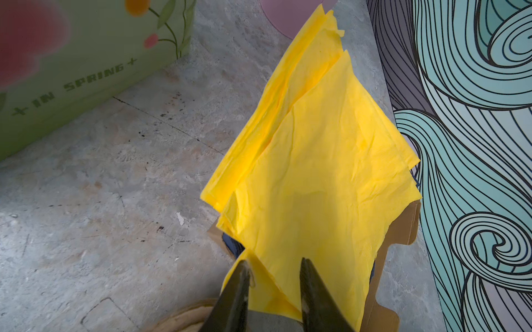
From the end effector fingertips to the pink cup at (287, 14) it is 12.0 inches.
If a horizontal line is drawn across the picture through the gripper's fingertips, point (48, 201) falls above it.
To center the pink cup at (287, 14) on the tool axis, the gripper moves 0.9 inches right and 5.7 inches up.
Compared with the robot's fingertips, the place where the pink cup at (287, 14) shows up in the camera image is higher.
